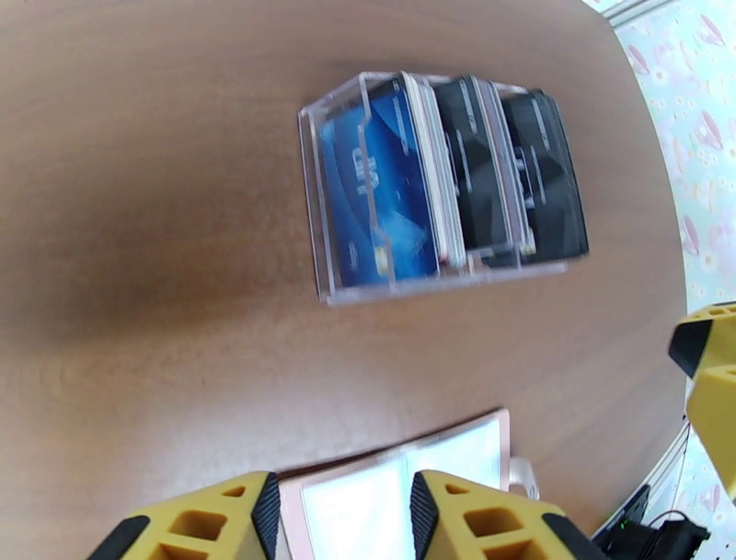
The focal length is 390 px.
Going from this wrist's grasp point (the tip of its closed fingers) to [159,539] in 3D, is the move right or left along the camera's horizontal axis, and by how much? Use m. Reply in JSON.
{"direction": "left", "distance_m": 0.038}

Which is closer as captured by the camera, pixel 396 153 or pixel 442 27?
pixel 396 153

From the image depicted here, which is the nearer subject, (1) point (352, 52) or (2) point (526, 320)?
(1) point (352, 52)

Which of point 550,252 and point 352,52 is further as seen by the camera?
point 352,52

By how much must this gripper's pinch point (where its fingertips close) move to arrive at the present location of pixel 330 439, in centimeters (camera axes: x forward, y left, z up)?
(10.0, 1.3, -2.8)

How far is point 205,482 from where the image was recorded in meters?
0.166

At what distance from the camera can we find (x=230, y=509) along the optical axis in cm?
6.8

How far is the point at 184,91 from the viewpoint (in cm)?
17.3

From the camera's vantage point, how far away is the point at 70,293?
0.491ft

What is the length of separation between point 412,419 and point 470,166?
13.6 cm

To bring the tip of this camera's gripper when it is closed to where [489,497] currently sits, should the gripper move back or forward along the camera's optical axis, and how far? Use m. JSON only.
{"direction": "back", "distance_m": 0.020}

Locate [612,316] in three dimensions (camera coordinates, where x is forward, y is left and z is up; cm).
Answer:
(27.8, -22.7, -2.2)

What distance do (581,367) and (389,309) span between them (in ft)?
0.586

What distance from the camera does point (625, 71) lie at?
14.00 inches

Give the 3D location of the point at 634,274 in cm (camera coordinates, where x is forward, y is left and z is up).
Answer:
(29.7, -27.4, 1.7)

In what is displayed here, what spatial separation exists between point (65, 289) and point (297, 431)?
0.137m

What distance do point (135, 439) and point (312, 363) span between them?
0.099 meters

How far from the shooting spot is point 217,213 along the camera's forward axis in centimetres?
17.8

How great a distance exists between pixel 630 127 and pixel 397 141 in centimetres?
38.0

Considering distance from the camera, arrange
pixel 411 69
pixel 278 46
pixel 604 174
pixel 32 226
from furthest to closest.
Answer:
1. pixel 604 174
2. pixel 411 69
3. pixel 278 46
4. pixel 32 226

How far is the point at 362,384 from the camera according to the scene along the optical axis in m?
0.198

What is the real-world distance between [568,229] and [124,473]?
0.823 feet

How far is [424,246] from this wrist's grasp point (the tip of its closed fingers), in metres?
0.098

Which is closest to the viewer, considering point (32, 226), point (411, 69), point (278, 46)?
point (32, 226)

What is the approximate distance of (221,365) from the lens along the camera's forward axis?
0.174 metres

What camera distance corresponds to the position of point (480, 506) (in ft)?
0.225

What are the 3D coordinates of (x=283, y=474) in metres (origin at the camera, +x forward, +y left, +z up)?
(0.181, 0.035, -0.094)
